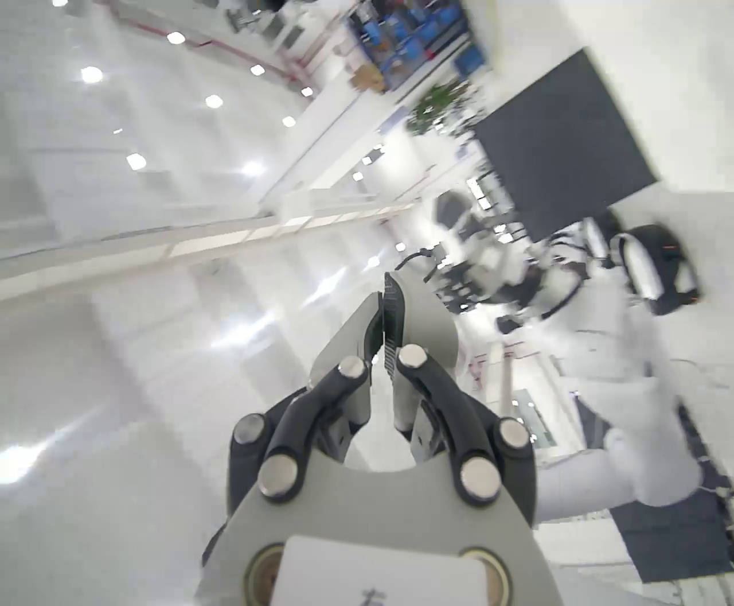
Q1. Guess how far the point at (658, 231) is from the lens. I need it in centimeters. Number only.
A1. 181

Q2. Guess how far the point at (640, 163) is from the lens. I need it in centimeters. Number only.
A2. 119

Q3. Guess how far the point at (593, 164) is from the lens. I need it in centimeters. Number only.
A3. 127

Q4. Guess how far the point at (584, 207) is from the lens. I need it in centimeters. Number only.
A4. 135

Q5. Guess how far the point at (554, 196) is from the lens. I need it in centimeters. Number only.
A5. 140

